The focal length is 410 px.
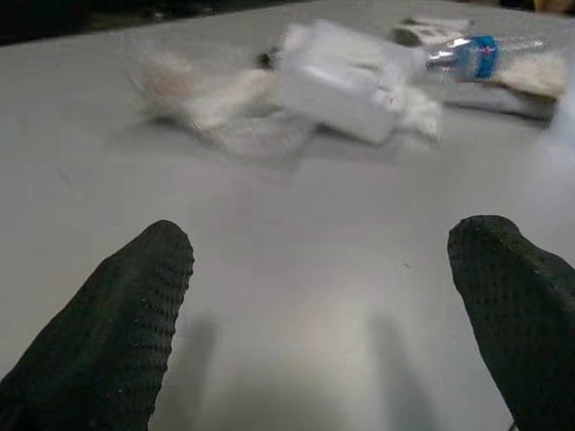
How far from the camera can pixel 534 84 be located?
38.6cm

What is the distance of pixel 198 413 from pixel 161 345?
0.09 meters

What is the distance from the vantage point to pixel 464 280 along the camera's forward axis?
0.309 ft

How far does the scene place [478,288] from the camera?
88mm

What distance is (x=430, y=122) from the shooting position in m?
0.35

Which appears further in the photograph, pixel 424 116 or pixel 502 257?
pixel 424 116

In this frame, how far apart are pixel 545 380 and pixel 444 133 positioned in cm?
30.5

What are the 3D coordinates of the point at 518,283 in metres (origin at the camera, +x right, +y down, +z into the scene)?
(0.042, 0.012, 0.074)

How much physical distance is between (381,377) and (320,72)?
9.47 inches

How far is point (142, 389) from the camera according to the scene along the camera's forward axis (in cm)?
7.0

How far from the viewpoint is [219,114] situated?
32.2 cm

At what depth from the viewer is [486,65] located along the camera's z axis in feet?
1.32

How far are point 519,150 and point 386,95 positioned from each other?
115 millimetres

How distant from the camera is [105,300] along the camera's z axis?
6.6 centimetres

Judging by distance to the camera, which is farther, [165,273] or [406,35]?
[406,35]

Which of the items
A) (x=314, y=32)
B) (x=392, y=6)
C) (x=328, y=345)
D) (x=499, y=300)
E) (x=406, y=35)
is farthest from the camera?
(x=392, y=6)

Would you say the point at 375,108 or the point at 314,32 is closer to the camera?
the point at 375,108

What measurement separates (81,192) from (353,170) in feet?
0.62

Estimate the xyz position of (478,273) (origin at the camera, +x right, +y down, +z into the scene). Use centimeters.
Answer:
(4.2, 1.3, 8.8)

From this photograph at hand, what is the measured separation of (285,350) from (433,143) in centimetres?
22.5

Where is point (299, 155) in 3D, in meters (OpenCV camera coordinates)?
(0.009, -0.046, 0.313)

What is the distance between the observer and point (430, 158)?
0.31m

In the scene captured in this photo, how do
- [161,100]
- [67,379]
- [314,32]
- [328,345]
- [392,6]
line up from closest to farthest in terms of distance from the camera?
[67,379] < [328,345] < [161,100] < [314,32] < [392,6]
